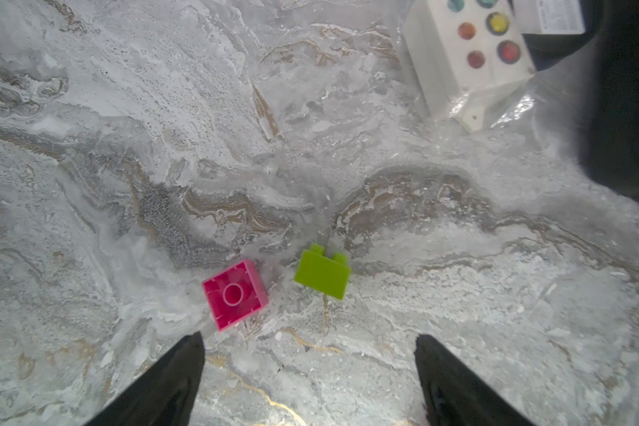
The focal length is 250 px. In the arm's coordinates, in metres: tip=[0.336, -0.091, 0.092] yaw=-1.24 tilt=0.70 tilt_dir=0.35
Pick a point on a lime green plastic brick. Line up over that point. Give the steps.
Lime green plastic brick: at (322, 273)
Where the gripper would land: (310, 314)
Error right in the image ≈ 0.008 m
Error up in the image ≈ 0.027 m
Image right, in the arm's axes = (cos(yaw), sin(yaw)) = (cos(-1.24), sin(-1.24)) = (0.325, -0.946)
Image up, in the arm's axes = (-sin(yaw), cos(yaw)) = (0.946, 0.325)
Move = error right × image right + error up × image up = 0.008 × (0.325, -0.946) + 0.027 × (0.946, 0.325) = (0.028, 0.001) m
New position = tip + move = (0.336, -0.091) + (0.028, 0.001) = (0.364, -0.090) m
Length of the move = √(0.028² + 0.001²) = 0.028 m
Lined up to begin with (within 0.02 m)? 0.028 ≥ 0.02, so no
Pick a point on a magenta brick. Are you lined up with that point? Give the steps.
Magenta brick: at (236, 293)
Where the gripper would land: (310, 314)
Error right in the image ≈ -0.049 m
Error up in the image ≈ 0.015 m
Image right, in the arm's axes = (cos(yaw), sin(yaw)) = (cos(-1.24), sin(-1.24)) = (0.325, -0.946)
Image up, in the arm's axes = (-sin(yaw), cos(yaw)) = (0.946, 0.325)
Move = error right × image right + error up × image up = -0.049 × (0.325, -0.946) + 0.015 × (0.946, 0.325) = (-0.002, 0.051) m
New position = tip + move = (0.336, -0.091) + (-0.002, 0.051) = (0.334, -0.040) m
Length of the move = √((-0.002)² + 0.051²) = 0.051 m
Lined up (within 0.02 m)? 0.051 ≥ 0.02, so no
